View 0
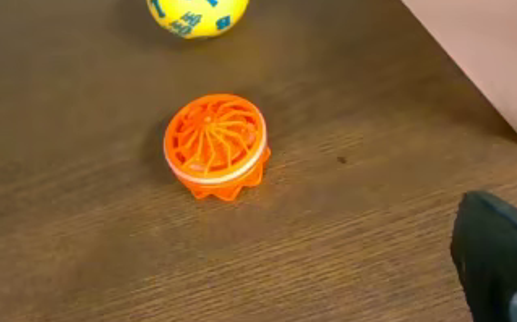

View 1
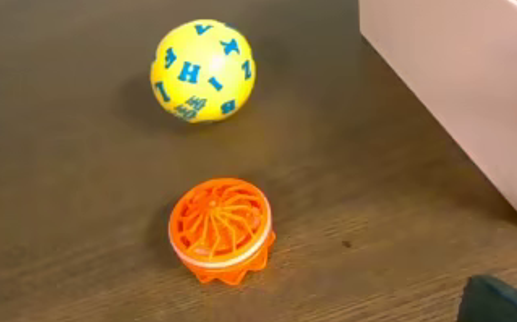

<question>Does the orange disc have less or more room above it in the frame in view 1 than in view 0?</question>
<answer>more</answer>
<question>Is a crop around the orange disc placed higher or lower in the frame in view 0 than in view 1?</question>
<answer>higher</answer>
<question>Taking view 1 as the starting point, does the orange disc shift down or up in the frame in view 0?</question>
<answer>up</answer>
